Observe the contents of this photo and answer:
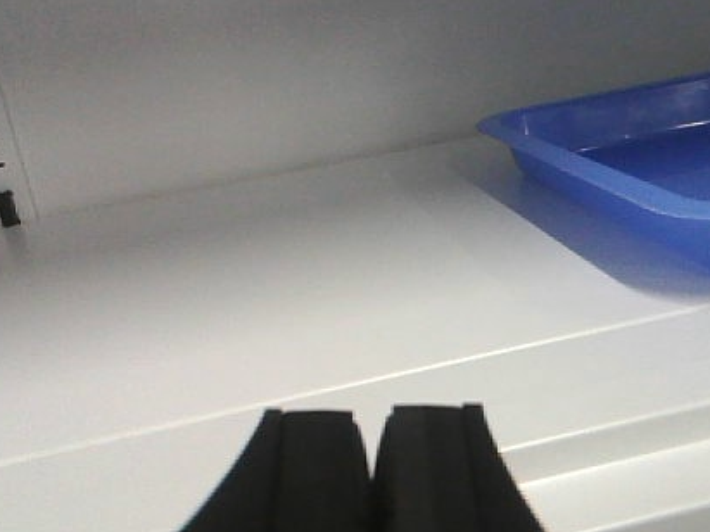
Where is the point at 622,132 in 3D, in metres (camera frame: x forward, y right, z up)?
(0.504, 0.159, 0.080)

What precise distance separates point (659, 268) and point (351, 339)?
0.383 feet

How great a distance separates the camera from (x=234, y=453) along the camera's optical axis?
0.810 ft

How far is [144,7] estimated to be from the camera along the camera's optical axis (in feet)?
1.836

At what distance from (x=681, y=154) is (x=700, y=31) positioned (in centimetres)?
21.9

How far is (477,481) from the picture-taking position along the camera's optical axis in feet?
0.309

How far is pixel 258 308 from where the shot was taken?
352mm

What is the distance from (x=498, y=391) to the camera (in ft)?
0.830

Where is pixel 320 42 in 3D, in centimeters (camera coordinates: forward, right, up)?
(58.4, -2.4, 15.4)

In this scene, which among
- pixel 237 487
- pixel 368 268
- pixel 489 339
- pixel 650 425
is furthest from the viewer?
pixel 368 268

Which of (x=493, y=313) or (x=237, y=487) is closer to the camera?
(x=237, y=487)

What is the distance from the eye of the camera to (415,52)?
0.597 meters

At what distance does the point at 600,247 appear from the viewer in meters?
0.347

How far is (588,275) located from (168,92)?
355mm

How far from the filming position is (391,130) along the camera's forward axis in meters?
0.610

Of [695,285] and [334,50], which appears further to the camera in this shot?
[334,50]

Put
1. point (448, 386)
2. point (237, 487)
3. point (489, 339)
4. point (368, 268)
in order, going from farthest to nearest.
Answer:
point (368, 268), point (489, 339), point (448, 386), point (237, 487)

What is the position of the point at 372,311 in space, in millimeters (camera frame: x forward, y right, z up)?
(326, 7, -18)

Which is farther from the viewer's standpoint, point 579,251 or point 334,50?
point 334,50

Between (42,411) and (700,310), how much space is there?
8.73 inches

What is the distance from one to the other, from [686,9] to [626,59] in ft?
0.185

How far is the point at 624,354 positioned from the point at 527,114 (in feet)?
0.869

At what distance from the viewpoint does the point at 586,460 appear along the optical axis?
21.8cm
